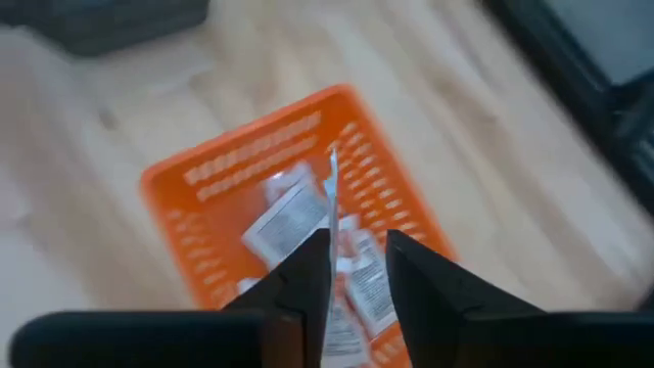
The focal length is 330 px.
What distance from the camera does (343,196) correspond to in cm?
20.7

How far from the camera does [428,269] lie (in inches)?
2.98

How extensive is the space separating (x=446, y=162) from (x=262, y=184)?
133mm

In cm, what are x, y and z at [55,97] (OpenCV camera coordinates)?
(-16.1, -5.2, 19.5)

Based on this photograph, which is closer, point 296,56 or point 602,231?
point 296,56

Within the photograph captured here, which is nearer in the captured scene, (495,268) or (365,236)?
(365,236)

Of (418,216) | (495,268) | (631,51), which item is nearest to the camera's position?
(418,216)

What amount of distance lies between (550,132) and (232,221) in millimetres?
258

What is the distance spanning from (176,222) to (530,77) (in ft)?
0.960

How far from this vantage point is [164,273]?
18.5cm

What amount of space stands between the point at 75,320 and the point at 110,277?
0.174 meters

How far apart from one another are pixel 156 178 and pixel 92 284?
8.3 centimetres

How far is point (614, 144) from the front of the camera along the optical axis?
10.22 inches

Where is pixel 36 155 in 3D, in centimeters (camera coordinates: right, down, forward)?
(-16.4, -1.7, 18.5)

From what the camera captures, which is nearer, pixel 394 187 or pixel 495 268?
pixel 394 187

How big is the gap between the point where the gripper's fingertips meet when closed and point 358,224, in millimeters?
95

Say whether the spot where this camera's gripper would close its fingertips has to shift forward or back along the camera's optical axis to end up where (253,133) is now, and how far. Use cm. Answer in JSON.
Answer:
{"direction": "forward", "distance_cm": 4.4}

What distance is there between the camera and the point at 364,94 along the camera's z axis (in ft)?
0.790

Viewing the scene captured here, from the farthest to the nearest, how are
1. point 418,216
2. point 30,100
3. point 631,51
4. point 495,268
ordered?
point 631,51 → point 495,268 → point 30,100 → point 418,216

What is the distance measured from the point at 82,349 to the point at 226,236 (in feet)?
0.530

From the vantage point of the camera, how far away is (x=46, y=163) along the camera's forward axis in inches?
7.31

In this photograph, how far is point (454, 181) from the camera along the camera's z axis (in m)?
0.239

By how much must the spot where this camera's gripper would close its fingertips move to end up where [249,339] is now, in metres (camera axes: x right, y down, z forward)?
(-0.019, -0.002, -0.074)

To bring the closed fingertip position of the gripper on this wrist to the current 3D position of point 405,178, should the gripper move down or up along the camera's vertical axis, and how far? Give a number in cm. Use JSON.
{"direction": "up", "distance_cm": 2.2}

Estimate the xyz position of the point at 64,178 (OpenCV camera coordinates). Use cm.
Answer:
(-14.8, -0.4, 18.6)

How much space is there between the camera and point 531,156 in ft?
0.851

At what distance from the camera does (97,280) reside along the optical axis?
0.177m
